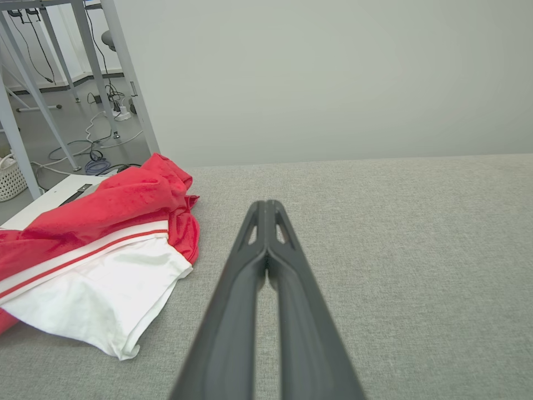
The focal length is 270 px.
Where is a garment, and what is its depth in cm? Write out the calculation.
Position in the image: (79, 274)
Opposite edges: (49, 211), (105, 352)
Apparent size = sqrt((105 - 49)^2 + (352 - 211)^2) = 152 px
Actual size: about 13.7 cm
Distance = focal length * actual size / apparent size = 270 * 13.7 / 152 = 24.3 cm
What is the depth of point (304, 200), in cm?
35.7
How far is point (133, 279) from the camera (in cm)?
24.8
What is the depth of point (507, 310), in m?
0.219
